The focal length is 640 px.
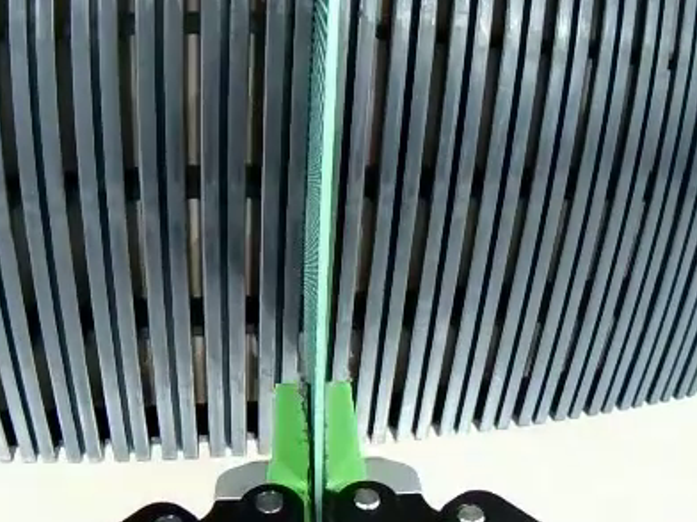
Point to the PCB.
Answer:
[326,150]

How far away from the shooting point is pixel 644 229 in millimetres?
202

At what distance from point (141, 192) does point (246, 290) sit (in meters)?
0.04

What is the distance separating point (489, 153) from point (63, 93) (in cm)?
11.6

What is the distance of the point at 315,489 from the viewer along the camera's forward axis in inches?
4.73

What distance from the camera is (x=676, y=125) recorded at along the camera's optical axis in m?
0.19

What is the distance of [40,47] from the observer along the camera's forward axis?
136 millimetres

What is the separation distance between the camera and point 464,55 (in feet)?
0.55

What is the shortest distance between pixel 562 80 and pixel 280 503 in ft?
0.45

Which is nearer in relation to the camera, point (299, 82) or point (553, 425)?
point (299, 82)

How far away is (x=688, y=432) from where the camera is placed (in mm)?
280

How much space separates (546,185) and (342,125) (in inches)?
2.66

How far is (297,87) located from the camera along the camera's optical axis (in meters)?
0.16

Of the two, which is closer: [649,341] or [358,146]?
[358,146]

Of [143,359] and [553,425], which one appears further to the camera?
[553,425]

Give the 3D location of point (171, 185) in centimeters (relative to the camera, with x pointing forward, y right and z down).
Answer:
(16.0, -4.5, -1.9)

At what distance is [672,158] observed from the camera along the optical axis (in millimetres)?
195

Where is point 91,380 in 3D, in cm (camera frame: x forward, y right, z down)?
(18.6, -7.9, 3.7)
